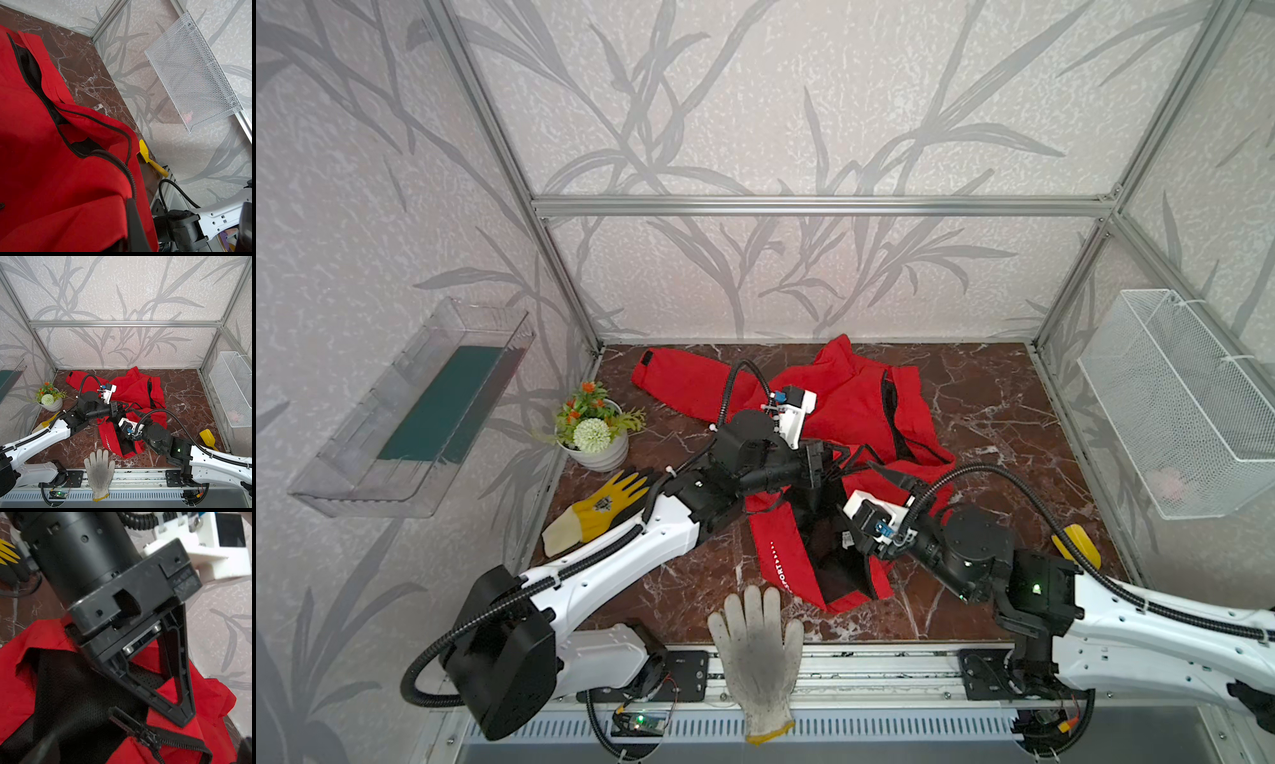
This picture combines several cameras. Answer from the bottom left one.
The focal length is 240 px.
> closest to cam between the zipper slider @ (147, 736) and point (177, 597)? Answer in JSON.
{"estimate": "point (177, 597)"}
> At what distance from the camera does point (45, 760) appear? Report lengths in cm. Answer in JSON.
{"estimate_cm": 8.9}
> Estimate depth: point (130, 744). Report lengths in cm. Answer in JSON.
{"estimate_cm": 17.9}
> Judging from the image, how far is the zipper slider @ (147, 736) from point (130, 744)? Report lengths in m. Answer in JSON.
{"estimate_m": 0.017}
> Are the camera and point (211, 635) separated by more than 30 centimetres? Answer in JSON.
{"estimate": true}
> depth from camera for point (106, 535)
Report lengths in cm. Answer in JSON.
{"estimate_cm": 12.6}
